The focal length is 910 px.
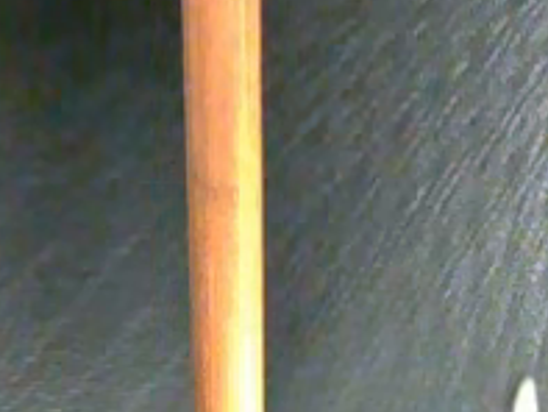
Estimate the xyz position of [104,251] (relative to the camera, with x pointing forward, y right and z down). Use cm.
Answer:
(11.2, -2.1, 0.6)

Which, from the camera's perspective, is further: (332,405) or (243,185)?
(332,405)

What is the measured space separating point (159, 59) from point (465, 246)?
0.045m

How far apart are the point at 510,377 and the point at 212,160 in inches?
2.10

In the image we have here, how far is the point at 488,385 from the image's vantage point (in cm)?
12.1

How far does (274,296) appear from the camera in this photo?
11.5 centimetres

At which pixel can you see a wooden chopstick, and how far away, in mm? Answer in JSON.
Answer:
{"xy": [218, 151], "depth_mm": 96}

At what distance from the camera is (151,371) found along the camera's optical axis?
11.6 cm

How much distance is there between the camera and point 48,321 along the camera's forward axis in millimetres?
114

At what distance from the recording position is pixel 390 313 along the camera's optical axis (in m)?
0.118

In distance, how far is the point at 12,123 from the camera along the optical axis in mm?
107

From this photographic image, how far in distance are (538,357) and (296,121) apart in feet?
0.151

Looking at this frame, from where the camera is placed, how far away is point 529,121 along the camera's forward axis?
0.113m

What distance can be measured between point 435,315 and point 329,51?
37 millimetres

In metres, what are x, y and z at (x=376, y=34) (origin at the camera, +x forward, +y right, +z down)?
(0.109, 0.012, -0.020)

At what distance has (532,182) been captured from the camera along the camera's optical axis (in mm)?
115
